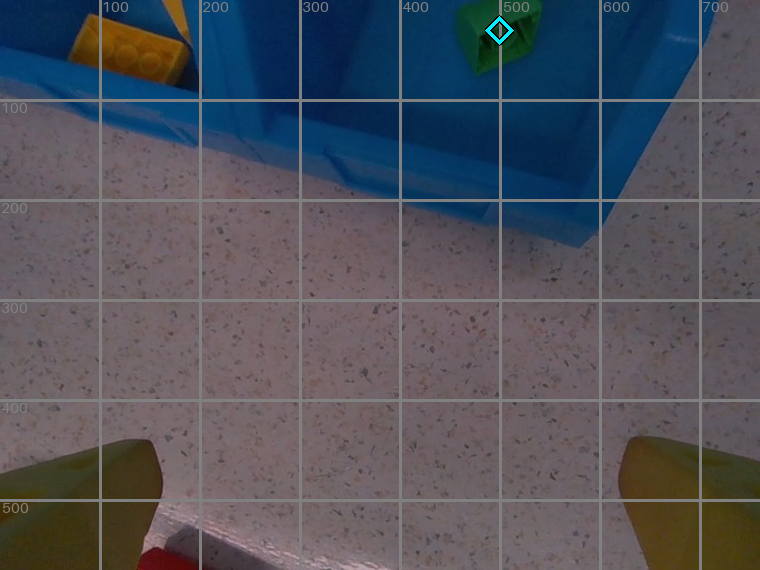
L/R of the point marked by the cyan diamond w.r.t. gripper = Right
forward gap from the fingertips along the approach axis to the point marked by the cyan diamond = 18 centimeters
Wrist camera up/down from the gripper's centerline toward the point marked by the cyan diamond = Up
